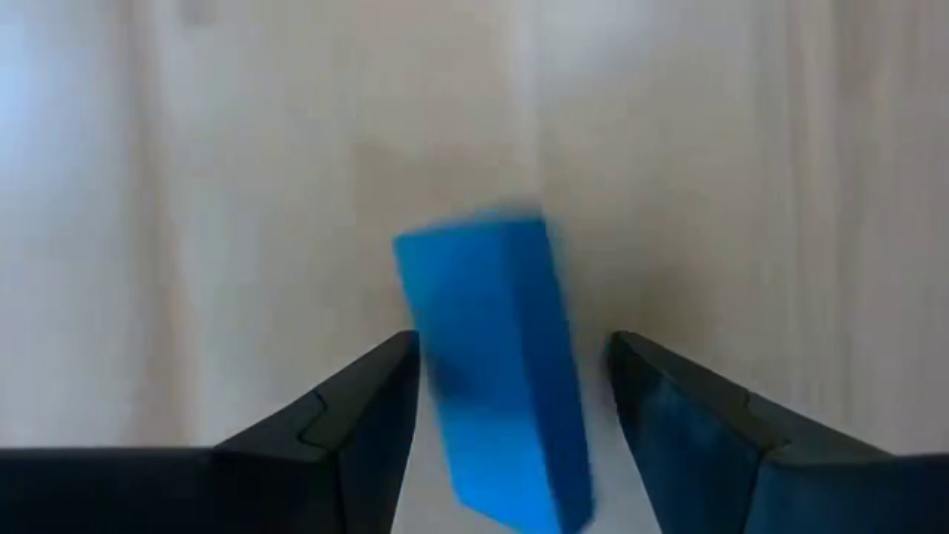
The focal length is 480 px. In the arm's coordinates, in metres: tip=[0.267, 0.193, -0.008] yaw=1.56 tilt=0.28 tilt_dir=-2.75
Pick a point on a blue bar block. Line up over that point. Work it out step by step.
Blue bar block: at (497, 373)
Spot straight below the gripper: (522, 354)
Gap right in the image ≈ -0.004 m
Gap up in the image ≈ 0.001 m
Image right, in the arm's axes = (cos(yaw), sin(yaw)) = (cos(1.56), sin(1.56)) = (0.011, 1.000)
Image up, in the arm's axes = (-sin(yaw), cos(yaw)) = (-1.000, 0.011)
Move = gap right × image right + gap up × image up = -0.004 × (0.011, 1.000) + 0.001 × (-1.000, 0.011) = (-0.001, -0.004) m
New position = tip + move = (0.267, 0.193) + (-0.001, -0.004) = (0.266, 0.189) m
Distance to move = √((-0.001)² + (-0.004)²) = 0.004 m
Lined up before moving (within 0.02 m)? 0.004 < 0.02, so yes
